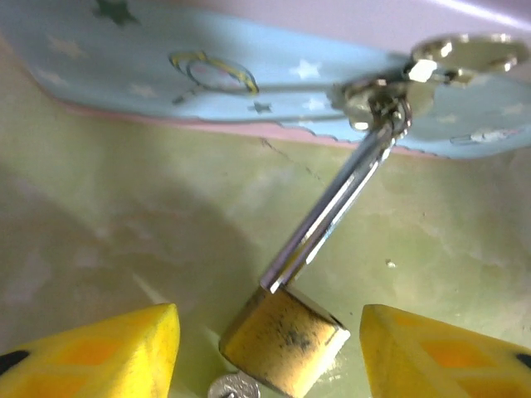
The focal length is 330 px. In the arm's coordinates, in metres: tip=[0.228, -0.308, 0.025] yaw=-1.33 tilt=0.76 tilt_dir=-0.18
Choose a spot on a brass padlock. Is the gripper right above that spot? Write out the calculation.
Brass padlock: at (286, 338)
Spot straight below the gripper: (269, 300)
Error right in the picture ≈ -0.002 m
Error up in the picture ≈ -0.007 m
Picture right, in the arm's axes = (cos(yaw), sin(yaw)) = (cos(-1.33), sin(-1.33)) = (0.238, -0.971)
Picture up, in the arm's axes = (-sin(yaw), cos(yaw)) = (0.971, 0.238)
Move = error right × picture right + error up × picture up = -0.002 × (0.238, -0.971) + (-0.007) × (0.971, 0.238) = (-0.007, 0.000) m
New position = tip + move = (0.228, -0.308) + (-0.007, 0.000) = (0.221, -0.308) m
Distance to move = √((-0.007)² + 0.000²) = 0.007 m
Lined up (within 0.02 m)? 0.007 < 0.02, so yes
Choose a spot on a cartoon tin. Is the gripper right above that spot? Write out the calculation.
Cartoon tin: at (250, 92)
Spot straight below the gripper: (269, 300)
Error right in the picture ≈ -0.014 m
Error up in the picture ≈ 0.052 m
Picture right, in the arm's axes = (cos(yaw), sin(yaw)) = (cos(-1.33), sin(-1.33)) = (0.238, -0.971)
Picture up, in the arm's axes = (-sin(yaw), cos(yaw)) = (0.971, 0.238)
Move = error right × picture right + error up × picture up = -0.014 × (0.238, -0.971) + 0.052 × (0.971, 0.238) = (0.047, 0.026) m
New position = tip + move = (0.228, -0.308) + (0.047, 0.026) = (0.275, -0.282) m
Distance to move = √(0.047² + 0.026²) = 0.054 m
Lined up (within 0.02 m)? 0.054 ≥ 0.02, so no
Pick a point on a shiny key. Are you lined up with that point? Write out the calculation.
Shiny key: at (465, 54)
Spot straight below the gripper: (269, 300)
Error right in the picture ≈ 0.014 m
Error up in the picture ≈ 0.049 m
Picture right, in the arm's axes = (cos(yaw), sin(yaw)) = (cos(-1.33), sin(-1.33)) = (0.238, -0.971)
Picture up, in the arm's axes = (-sin(yaw), cos(yaw)) = (0.971, 0.238)
Move = error right × picture right + error up × picture up = 0.014 × (0.238, -0.971) + 0.049 × (0.971, 0.238) = (0.051, -0.002) m
New position = tip + move = (0.228, -0.308) + (0.051, -0.002) = (0.279, -0.310) m
Distance to move = √(0.051² + (-0.002)²) = 0.051 m
Lined up (within 0.02 m)? 0.051 ≥ 0.02, so no
